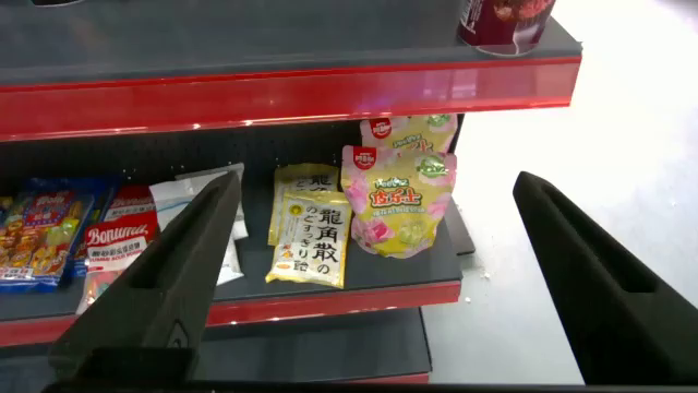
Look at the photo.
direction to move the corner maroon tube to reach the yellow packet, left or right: left
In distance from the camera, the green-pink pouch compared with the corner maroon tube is farther.
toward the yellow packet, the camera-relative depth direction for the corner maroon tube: farther
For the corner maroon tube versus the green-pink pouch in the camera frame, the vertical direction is up.
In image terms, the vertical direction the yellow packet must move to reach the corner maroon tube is up.
